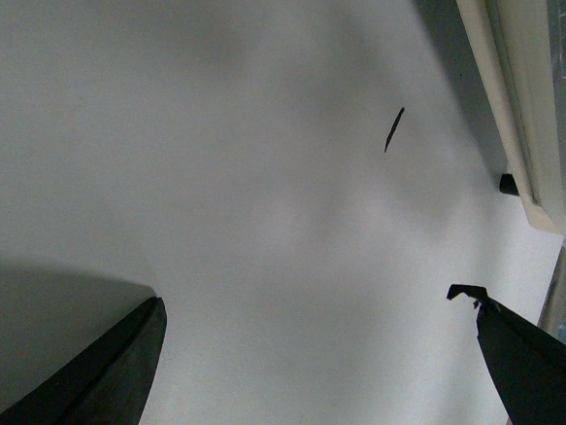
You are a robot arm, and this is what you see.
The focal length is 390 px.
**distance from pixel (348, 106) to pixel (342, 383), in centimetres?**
12.7 centimetres

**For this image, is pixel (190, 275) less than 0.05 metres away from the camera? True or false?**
false

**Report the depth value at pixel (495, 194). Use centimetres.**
32.5 centimetres

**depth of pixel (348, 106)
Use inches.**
5.8 inches

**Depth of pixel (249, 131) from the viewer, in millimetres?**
113 millimetres

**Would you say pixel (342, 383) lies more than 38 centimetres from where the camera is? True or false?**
false

